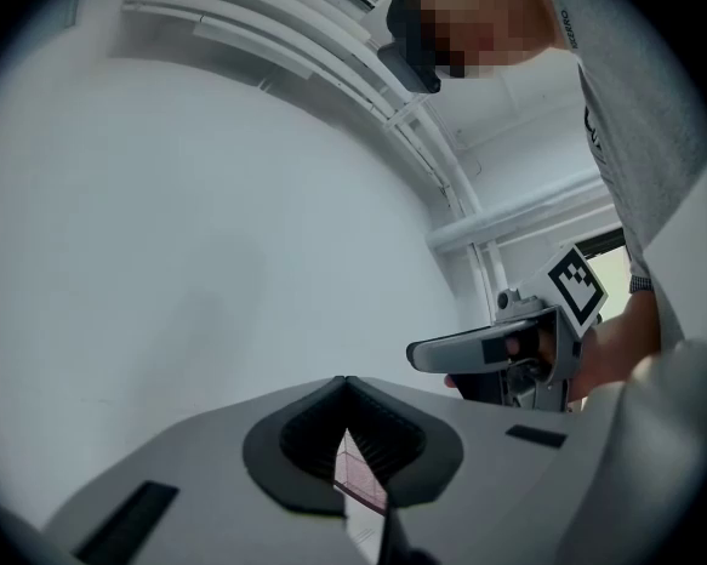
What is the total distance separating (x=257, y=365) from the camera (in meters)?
0.438

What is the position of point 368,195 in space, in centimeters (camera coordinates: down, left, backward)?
(-51.4, -9.0, -102.9)

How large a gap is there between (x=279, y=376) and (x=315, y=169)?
884 millimetres

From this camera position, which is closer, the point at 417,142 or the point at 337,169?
the point at 337,169

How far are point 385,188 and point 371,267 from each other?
2.200ft

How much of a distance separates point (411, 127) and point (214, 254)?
1.641m

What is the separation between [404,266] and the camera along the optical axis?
112.4 cm

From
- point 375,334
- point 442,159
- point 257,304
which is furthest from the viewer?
point 442,159

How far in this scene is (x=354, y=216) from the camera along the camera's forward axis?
0.900m

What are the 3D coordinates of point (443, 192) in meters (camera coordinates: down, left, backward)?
(-0.868, -0.867, -1.581)

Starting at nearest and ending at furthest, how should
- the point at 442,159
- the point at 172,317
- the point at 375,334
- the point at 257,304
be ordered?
the point at 172,317 < the point at 257,304 < the point at 375,334 < the point at 442,159

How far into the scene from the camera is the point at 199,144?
1.432 ft

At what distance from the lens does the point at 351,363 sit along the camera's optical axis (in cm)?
67.1

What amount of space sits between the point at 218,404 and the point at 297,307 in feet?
1.184

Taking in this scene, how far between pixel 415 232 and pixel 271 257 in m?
1.132

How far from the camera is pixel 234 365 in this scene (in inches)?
15.60

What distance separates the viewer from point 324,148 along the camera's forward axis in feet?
2.880

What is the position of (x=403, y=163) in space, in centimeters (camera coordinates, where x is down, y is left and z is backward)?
(-116.8, -49.6, -159.4)

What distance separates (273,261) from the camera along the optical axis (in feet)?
1.821

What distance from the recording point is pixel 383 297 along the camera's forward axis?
2.963 ft

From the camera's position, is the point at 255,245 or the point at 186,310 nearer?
the point at 186,310

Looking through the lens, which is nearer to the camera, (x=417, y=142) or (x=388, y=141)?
(x=417, y=142)

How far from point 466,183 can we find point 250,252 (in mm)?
1610
